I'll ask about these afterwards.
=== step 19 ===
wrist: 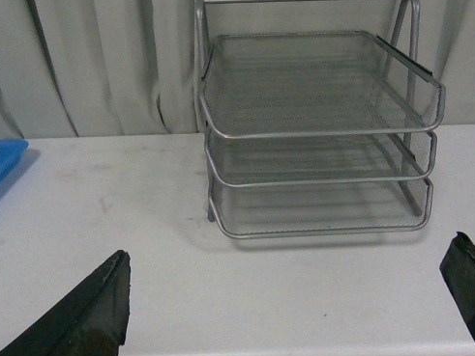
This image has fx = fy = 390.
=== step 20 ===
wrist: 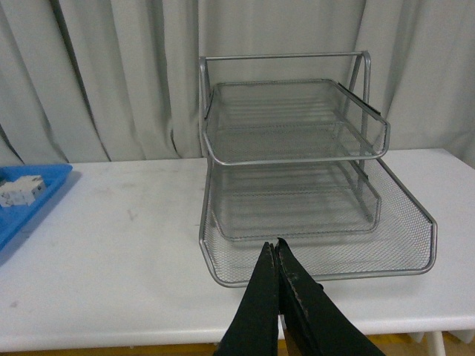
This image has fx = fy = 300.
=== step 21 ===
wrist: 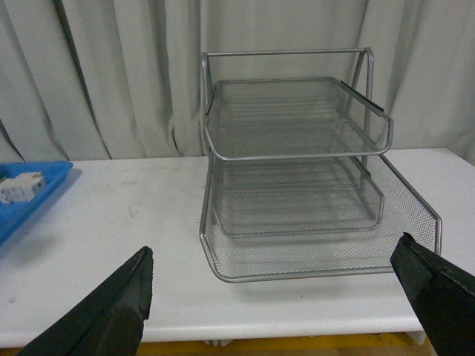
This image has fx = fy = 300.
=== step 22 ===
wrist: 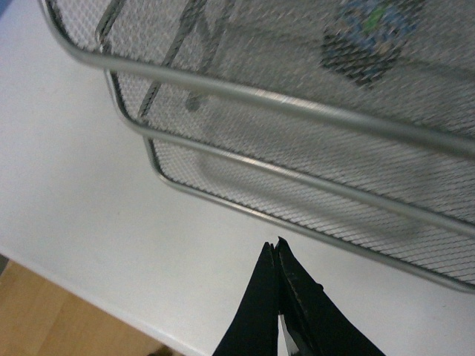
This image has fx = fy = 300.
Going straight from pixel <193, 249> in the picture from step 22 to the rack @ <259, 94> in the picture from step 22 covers 17.2 cm.
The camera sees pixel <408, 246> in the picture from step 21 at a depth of 9.3 cm.
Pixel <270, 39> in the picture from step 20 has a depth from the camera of 60.6 cm.
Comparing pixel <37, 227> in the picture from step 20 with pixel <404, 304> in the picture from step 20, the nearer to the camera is pixel <404, 304> in the picture from step 20.
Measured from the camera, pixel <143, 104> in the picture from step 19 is 68.5 cm away.
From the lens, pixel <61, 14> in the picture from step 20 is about 56.5 cm away.
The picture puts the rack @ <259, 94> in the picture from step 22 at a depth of 10.8 cm.
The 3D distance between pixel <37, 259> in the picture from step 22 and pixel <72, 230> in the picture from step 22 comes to 4.5 cm.
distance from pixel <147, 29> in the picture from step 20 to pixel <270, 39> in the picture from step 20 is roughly 24.4 cm
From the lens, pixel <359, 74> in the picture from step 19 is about 68.8 cm away.
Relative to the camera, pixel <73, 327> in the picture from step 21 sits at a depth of 6.5 cm.
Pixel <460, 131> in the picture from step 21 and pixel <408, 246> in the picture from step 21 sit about 79.8 cm from each other.
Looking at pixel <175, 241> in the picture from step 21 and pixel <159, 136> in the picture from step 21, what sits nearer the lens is pixel <175, 241> in the picture from step 21.
